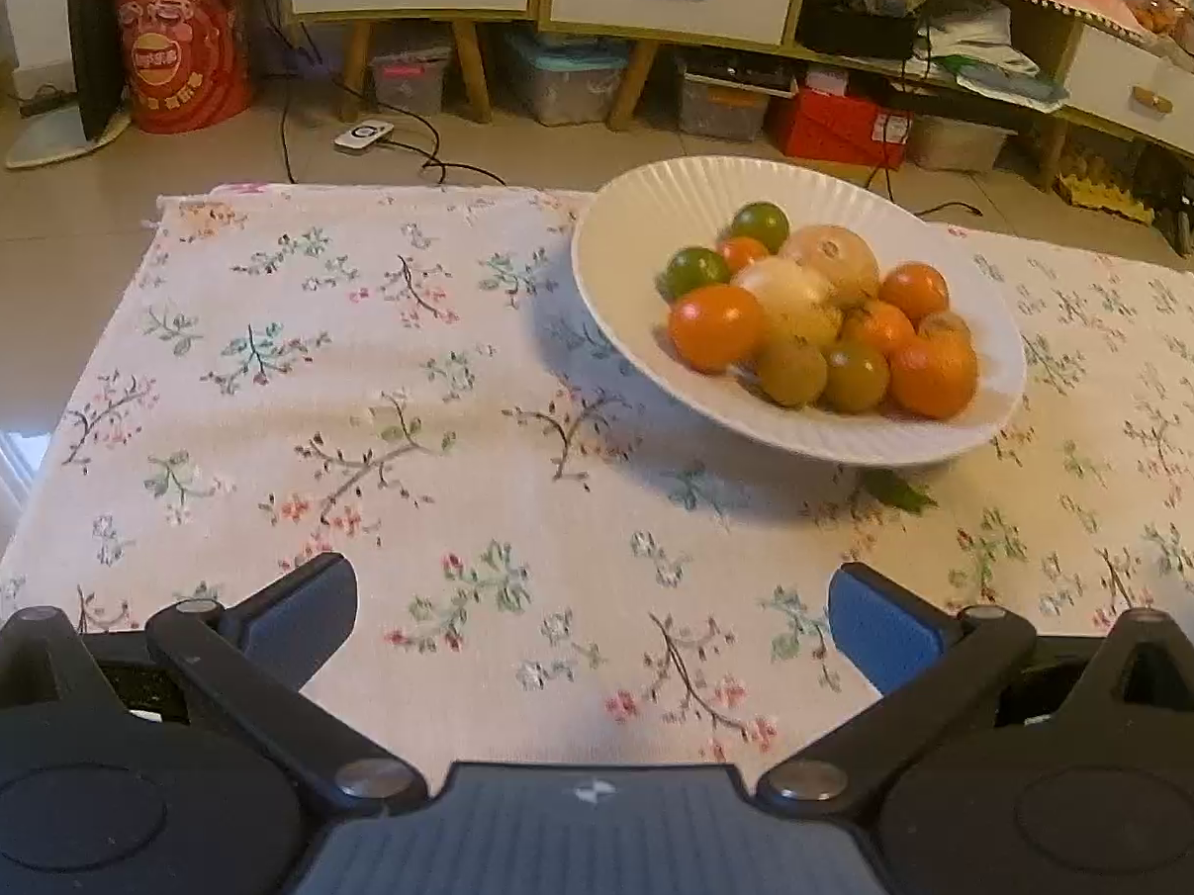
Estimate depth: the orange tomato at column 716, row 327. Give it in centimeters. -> 27.0 cm
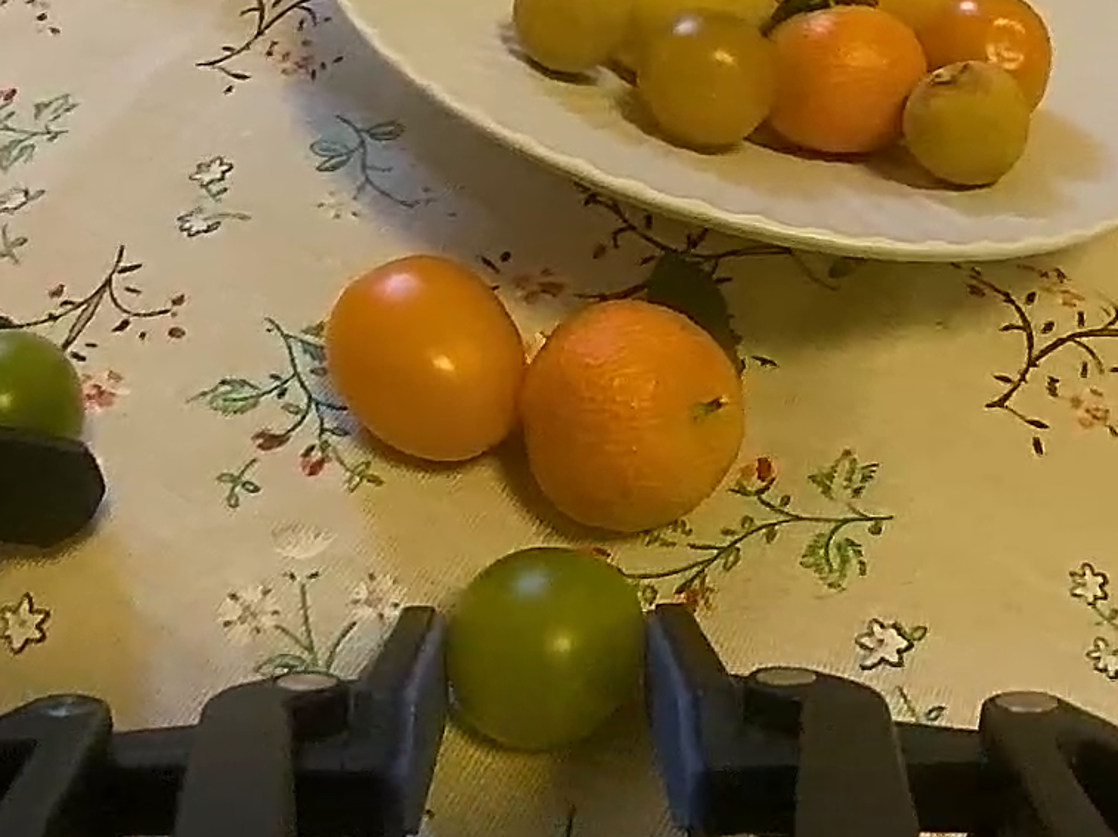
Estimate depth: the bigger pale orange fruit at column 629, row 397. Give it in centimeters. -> 16.6 cm
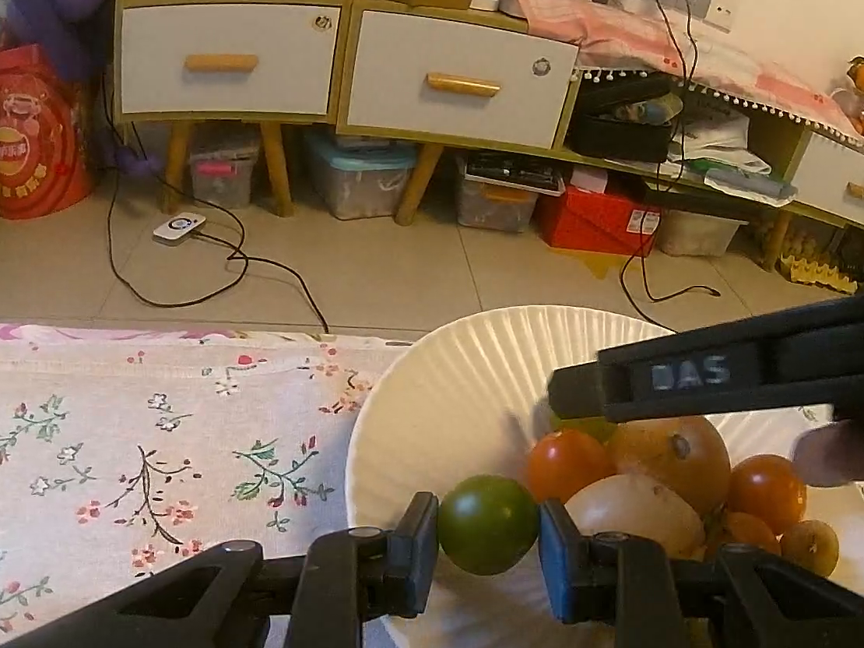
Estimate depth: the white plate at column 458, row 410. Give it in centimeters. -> 21.4 cm
